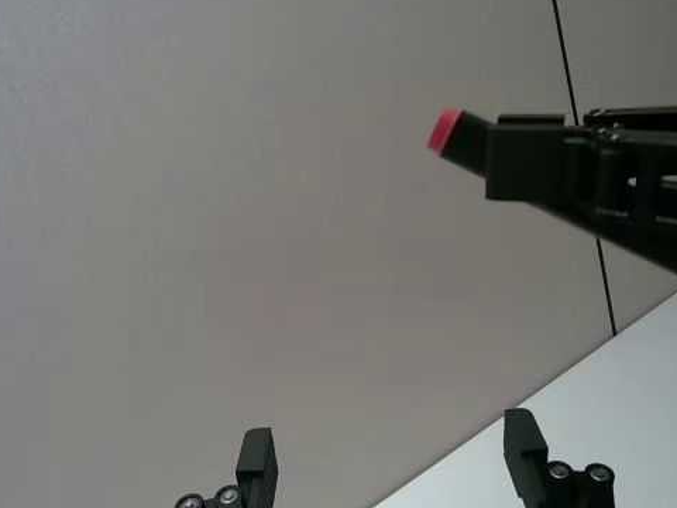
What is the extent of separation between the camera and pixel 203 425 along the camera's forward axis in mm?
331

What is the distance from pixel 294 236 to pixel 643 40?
1.166 ft

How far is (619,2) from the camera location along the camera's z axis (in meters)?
0.438

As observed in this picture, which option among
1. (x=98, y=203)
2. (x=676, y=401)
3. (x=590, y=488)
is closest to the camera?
(x=590, y=488)

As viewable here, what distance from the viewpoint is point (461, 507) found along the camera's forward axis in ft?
1.241

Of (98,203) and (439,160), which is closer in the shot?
(98,203)

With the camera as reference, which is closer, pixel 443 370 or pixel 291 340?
pixel 291 340

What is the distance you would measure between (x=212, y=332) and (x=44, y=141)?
130 mm

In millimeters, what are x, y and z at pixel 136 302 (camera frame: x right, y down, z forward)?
(-107, 26, 301)

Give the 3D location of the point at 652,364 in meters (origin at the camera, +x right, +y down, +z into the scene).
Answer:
(0.267, 0.094, 0.456)

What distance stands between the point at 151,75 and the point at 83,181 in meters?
0.065

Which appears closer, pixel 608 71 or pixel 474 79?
pixel 474 79

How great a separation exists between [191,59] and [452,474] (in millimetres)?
330

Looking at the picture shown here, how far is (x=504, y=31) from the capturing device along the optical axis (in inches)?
15.53

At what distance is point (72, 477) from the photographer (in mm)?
303

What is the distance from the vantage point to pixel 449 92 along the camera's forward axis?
0.380m

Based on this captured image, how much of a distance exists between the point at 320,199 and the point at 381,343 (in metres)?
0.105

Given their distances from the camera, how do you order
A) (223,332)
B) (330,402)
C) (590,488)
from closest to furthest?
(590,488) < (223,332) < (330,402)

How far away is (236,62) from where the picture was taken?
1.035 ft

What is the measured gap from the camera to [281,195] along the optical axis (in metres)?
0.333

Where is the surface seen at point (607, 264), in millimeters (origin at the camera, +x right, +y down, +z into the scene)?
(232, 9, 467)

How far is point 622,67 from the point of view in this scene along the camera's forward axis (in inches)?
17.68

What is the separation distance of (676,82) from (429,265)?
30.9cm
